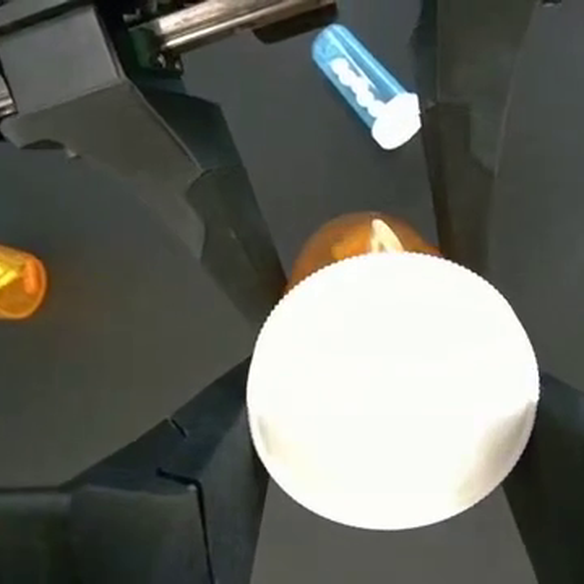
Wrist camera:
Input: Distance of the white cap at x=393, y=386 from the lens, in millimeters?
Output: roughly 75 mm
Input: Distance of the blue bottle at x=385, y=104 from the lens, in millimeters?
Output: roughly 233 mm
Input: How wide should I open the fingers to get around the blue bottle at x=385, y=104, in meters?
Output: roughly 0.022 m
